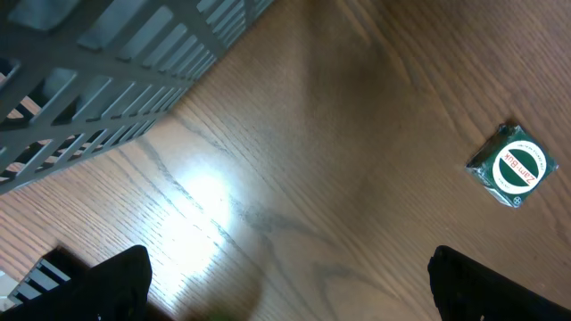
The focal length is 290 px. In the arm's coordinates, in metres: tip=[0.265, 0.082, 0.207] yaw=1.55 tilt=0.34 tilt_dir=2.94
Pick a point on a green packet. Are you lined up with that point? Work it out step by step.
Green packet: at (510, 165)
Where the gripper would land: (273, 168)
Offset right in the picture ≈ 0.249 m
Offset up in the picture ≈ 0.008 m
Picture right, in the arm's axes = (cos(yaw), sin(yaw)) = (cos(1.55), sin(1.55)) = (0.021, 1.000)
Picture up, in the arm's axes = (-sin(yaw), cos(yaw)) = (-1.000, 0.021)
Move = offset right * picture right + offset up * picture up = 0.249 * (0.021, 1.000) + 0.008 * (-1.000, 0.021) = (-0.003, 0.249) m
Target = tip + move = (0.265, 0.082) + (-0.003, 0.249) = (0.262, 0.331) m
Length of the move = sqrt((-0.003)^2 + 0.249^2) = 0.249 m
Lined up (within 0.02 m)? 0.249 >= 0.02, so no
